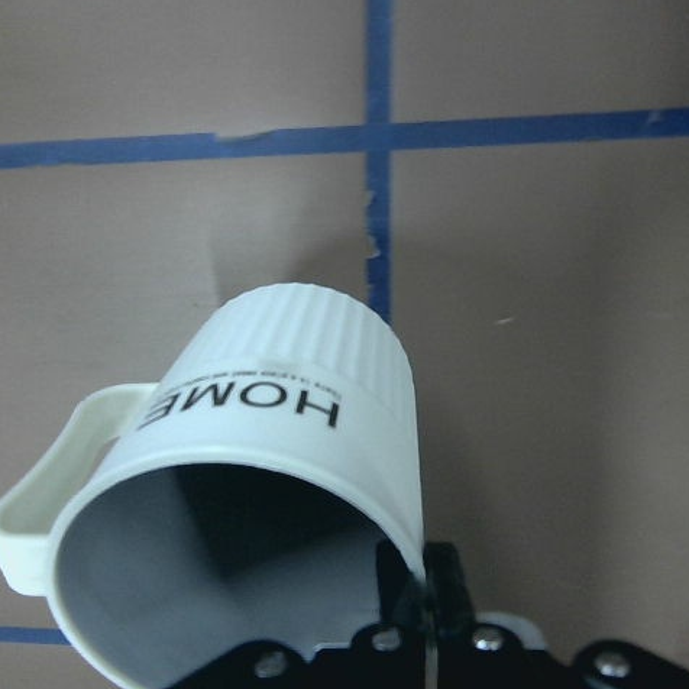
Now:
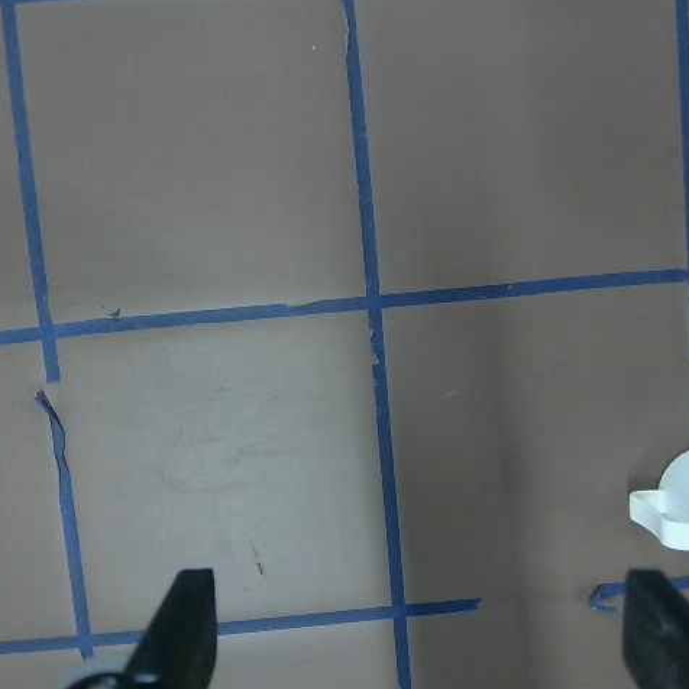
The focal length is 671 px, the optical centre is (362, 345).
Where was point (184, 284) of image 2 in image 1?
[34, 89]
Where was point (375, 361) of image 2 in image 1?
[373, 251]
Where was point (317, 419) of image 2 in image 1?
hidden
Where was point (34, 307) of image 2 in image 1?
out of view
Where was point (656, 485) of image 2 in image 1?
out of view
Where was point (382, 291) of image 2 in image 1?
[397, 117]
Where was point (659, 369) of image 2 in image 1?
out of view
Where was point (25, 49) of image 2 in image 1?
out of view
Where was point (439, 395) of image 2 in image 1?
[489, 322]
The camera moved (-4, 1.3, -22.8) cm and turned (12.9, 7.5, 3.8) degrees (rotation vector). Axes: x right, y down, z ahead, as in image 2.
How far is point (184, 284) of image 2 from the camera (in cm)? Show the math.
Same point in image 1: (34, 89)
Lens distortion: small
With the camera's turn undone = (34, 89) rotated by (-12.9, -7.5, -3.8) degrees = (-72, 263)
Disparity in x = -72 - 184 = -256 px
Pixels from centre = -72 - 362 = -434 px
Depth = (focal length × move right - pixels from centre × move ahead) / disparity = (671 × (-4) - (-434) × (-22.8)) / (-256) = (-2684 - 9895.2) / (-256) = -12579.2 / (-256) = 49.1 cm
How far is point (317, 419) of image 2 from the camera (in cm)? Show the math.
Same point in image 1: hidden, so can't triangulate
Depth ≈ 50.1 cm
